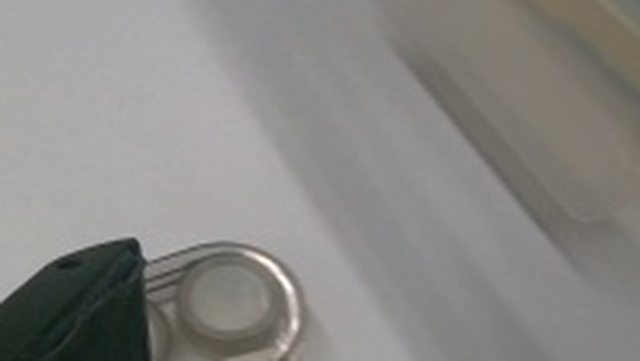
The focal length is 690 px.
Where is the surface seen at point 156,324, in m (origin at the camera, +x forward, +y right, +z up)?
(0.166, -0.038, -0.035)

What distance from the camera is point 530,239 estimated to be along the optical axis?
218 mm

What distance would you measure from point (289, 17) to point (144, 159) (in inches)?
3.66

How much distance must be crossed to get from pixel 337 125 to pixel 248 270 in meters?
0.080

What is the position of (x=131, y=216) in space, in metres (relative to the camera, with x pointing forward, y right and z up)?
(0.204, -0.054, -0.011)

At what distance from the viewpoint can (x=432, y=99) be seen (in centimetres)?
25.6

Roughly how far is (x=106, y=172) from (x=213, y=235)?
4.0cm

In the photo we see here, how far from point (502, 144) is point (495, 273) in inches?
2.27

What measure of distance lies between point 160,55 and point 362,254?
107 millimetres

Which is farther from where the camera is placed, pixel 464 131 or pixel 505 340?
pixel 464 131

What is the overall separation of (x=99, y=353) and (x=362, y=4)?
234 mm

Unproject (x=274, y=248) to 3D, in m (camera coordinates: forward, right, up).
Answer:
(0.203, -0.013, -0.020)

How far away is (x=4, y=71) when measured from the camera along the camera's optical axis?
0.238 metres

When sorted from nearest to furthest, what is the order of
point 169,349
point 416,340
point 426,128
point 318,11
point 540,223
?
point 169,349 → point 416,340 → point 540,223 → point 426,128 → point 318,11

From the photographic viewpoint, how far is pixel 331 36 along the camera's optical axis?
0.273m

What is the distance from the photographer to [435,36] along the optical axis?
235 millimetres

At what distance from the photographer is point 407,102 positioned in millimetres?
253

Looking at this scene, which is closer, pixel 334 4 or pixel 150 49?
pixel 150 49

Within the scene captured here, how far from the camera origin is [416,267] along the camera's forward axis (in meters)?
0.205

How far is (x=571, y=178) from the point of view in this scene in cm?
19.4

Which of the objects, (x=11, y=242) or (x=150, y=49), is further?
(x=150, y=49)

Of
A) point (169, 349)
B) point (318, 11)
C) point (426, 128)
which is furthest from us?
point (318, 11)

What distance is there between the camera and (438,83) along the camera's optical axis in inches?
10.32
